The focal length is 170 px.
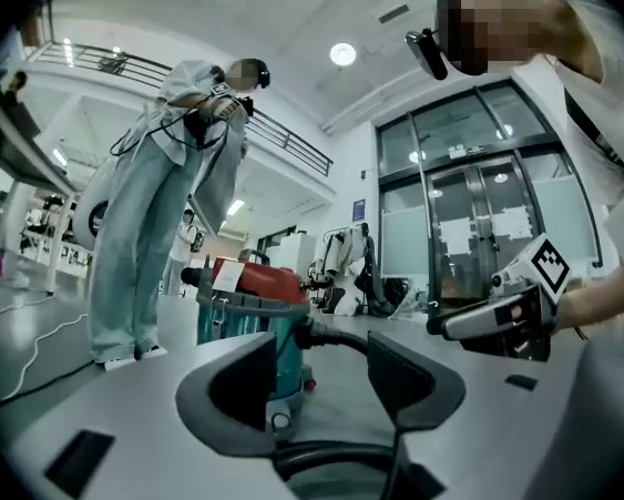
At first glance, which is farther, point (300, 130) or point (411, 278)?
point (300, 130)

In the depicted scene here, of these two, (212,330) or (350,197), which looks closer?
(212,330)

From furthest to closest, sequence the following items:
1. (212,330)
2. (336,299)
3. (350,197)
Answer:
(350,197) > (336,299) > (212,330)

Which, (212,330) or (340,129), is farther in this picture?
(340,129)

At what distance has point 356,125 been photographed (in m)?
3.85

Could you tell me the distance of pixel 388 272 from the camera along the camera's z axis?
9.377 feet

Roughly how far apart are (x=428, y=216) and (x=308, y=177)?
2455 mm

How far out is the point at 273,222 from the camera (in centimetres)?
598.0

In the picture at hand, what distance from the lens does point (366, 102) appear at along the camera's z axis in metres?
3.27

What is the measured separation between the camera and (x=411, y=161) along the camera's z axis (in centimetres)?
290.0

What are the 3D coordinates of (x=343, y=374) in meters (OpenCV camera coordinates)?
(0.130, 0.554, 0.636)

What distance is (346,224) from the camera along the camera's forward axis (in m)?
3.42

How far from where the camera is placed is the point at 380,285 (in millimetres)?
2444

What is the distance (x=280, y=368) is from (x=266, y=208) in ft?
16.69

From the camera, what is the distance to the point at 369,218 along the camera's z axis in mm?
2998

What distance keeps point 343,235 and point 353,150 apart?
95.55 inches

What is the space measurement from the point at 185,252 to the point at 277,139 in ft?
9.38

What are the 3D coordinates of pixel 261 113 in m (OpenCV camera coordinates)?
(-1.098, -2.822, 2.879)

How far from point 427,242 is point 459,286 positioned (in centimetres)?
84.7

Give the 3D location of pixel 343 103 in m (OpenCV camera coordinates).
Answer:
(0.786, -4.045, 3.714)

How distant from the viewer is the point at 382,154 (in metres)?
3.52

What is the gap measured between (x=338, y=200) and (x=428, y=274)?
8.060 ft

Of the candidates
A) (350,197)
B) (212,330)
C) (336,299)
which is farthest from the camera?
(350,197)
